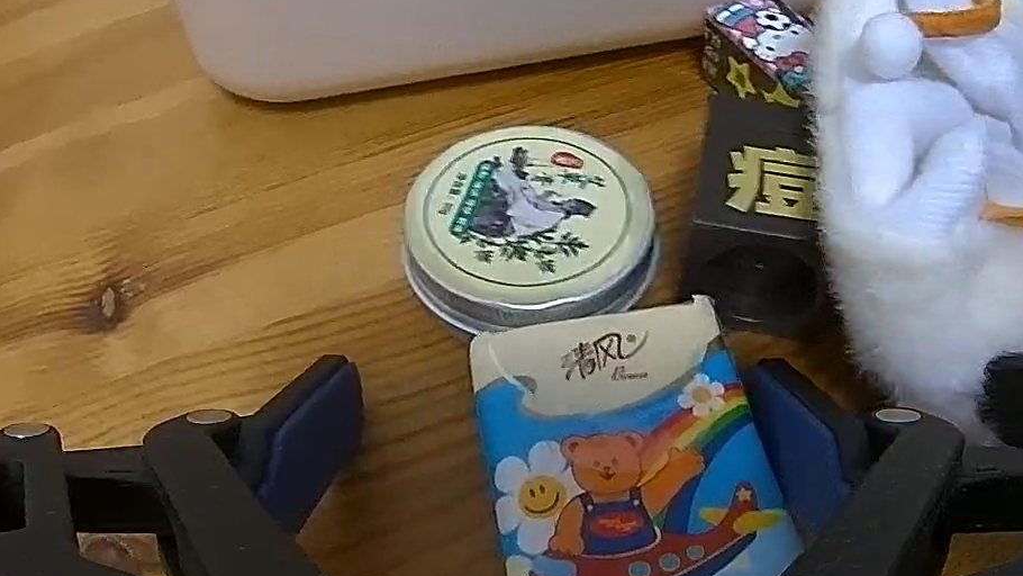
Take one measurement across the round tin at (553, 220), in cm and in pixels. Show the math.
Physical span ≈ 5.1 cm
Opposite edges: (404, 244), (654, 205)
Span in the image = √((654 − 404)² + (244 − 205)²) = 253 px
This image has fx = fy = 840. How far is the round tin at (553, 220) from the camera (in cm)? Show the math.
Distance from the camera = focal length × physical span / span in the image = 840 × 5.1 / 253 = 16.9 cm
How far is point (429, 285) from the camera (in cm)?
16.4
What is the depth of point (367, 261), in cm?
19.0
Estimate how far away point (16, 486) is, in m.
0.079
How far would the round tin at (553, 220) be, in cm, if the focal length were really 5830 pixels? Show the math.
Distance from the camera = focal length × physical span / span in the image = 5830 × 5.1 / 253 = 117.5 cm
